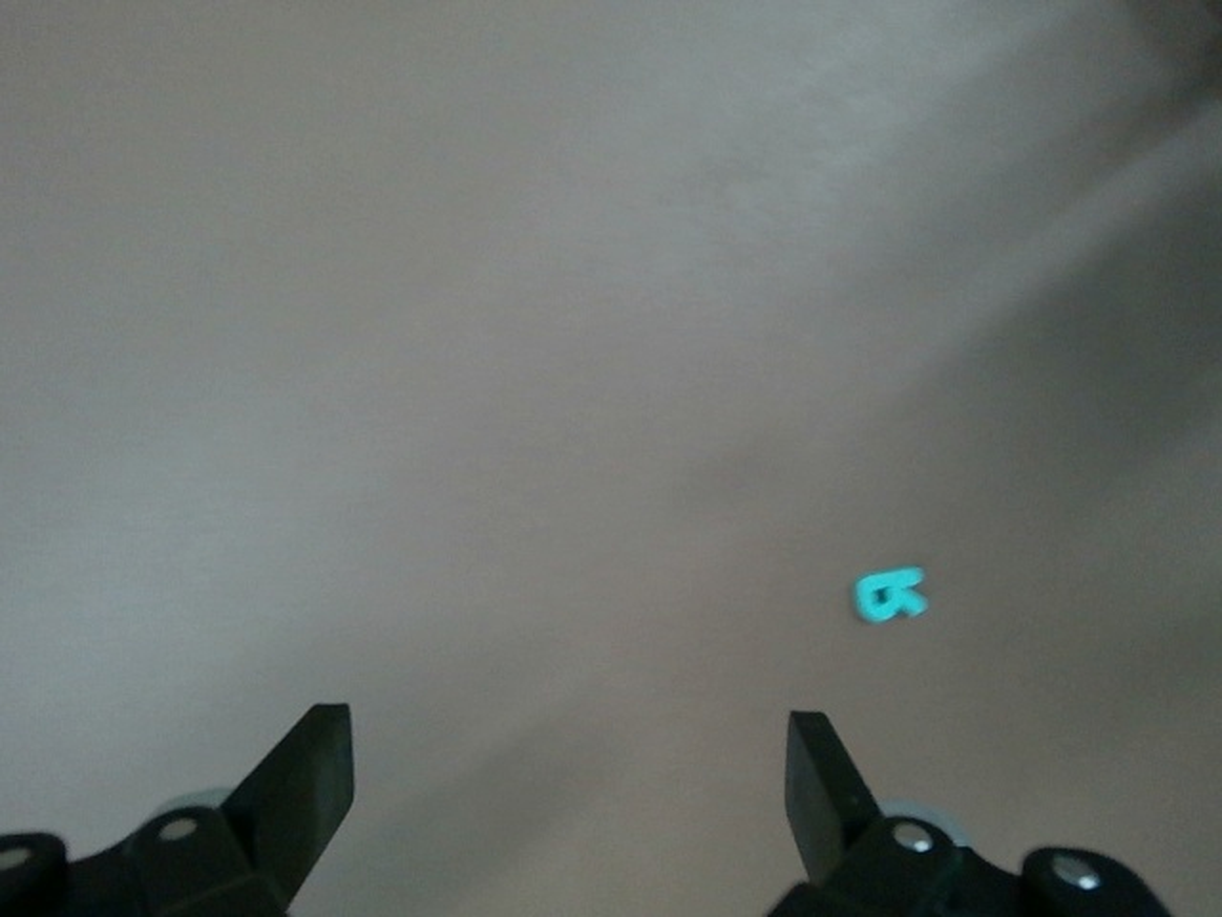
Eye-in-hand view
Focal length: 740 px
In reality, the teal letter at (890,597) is 3.6 centimetres wide.
